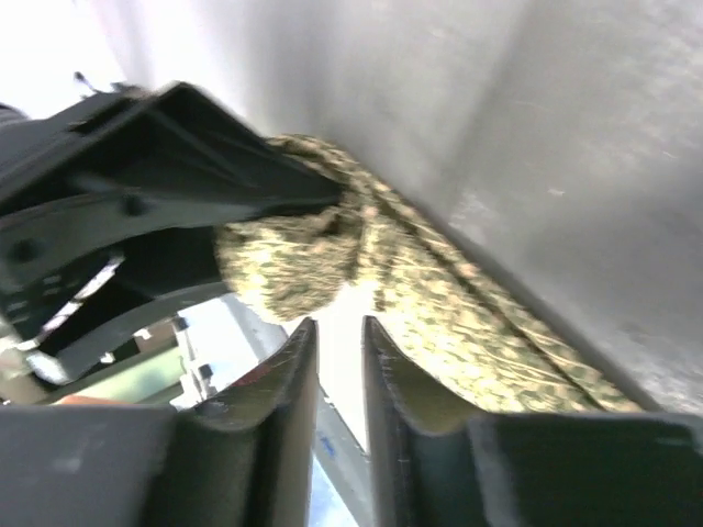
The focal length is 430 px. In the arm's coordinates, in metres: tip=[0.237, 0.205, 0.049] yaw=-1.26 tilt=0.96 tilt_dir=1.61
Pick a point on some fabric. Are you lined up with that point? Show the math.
Fabric: at (443, 310)
Spot straight below the gripper: (410, 290)
Offset right in the image ≈ 0.016 m
Offset up in the image ≈ -0.001 m
Image right, in the arm's axes = (cos(yaw), sin(yaw)) = (cos(-1.26), sin(-1.26)) = (0.306, -0.952)
Image up, in the arm's axes = (-sin(yaw), cos(yaw)) = (0.952, 0.306)
Move = offset right · image right + offset up · image up = 0.016 · (0.306, -0.952) + (-0.001) · (0.952, 0.306) = (0.004, -0.016) m
Goal = tip + move = (0.237, 0.205) + (0.004, -0.016) = (0.241, 0.189) m
Length of the move = √(0.004² + (-0.016)²) = 0.016 m
Lined up (within 0.02 m)? 0.016 < 0.02, so yes
